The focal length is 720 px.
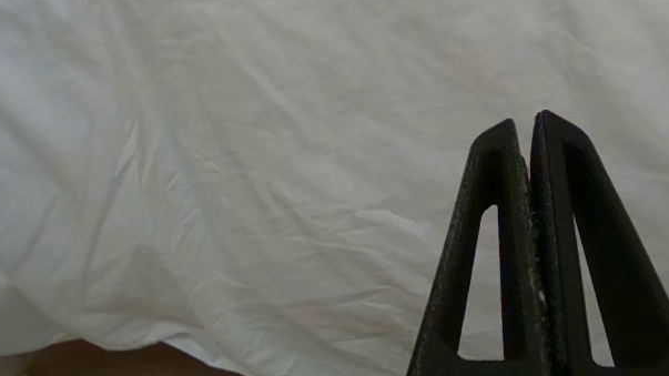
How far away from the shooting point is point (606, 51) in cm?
44.6

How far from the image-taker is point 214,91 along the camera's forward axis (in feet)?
1.813

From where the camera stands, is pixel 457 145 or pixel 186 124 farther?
pixel 186 124

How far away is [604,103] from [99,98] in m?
0.367

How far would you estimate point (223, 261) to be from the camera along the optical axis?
612 mm

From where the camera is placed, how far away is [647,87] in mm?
440

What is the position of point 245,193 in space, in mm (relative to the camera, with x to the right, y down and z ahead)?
(-64, 4, 572)

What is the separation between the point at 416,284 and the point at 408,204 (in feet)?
0.209

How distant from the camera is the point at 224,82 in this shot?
547 mm

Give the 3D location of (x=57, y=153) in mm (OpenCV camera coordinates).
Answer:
(-204, -27, 586)

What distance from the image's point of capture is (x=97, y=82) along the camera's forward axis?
569 mm

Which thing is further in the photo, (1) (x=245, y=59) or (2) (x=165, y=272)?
(2) (x=165, y=272)

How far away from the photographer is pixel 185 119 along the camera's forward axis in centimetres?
57.0

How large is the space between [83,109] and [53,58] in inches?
1.65

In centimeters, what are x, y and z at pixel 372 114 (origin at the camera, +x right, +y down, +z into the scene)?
(2.9, -5.2, 51.7)

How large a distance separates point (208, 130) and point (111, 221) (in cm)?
10.9

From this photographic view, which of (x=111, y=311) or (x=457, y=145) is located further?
(x=111, y=311)

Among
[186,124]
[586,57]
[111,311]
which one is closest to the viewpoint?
[586,57]

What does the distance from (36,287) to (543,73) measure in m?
0.456

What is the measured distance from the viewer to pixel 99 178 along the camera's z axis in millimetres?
588

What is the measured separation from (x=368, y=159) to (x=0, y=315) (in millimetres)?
389

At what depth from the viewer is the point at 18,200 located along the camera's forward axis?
611 mm

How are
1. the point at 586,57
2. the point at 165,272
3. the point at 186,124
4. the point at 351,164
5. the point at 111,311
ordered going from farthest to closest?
the point at 111,311, the point at 165,272, the point at 186,124, the point at 351,164, the point at 586,57
